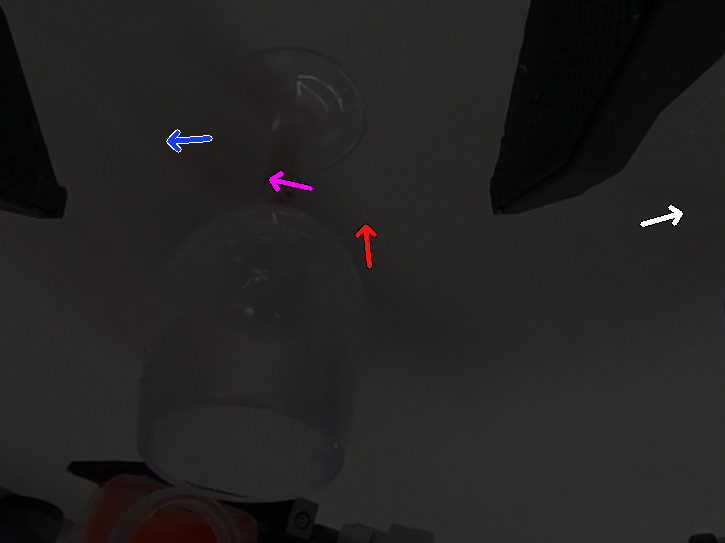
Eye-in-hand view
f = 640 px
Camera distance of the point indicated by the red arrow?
340 mm
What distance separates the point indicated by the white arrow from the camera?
329 mm
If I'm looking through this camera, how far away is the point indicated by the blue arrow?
302 mm
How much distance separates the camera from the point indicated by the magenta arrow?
255 mm
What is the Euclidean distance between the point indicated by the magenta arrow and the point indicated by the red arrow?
94 mm
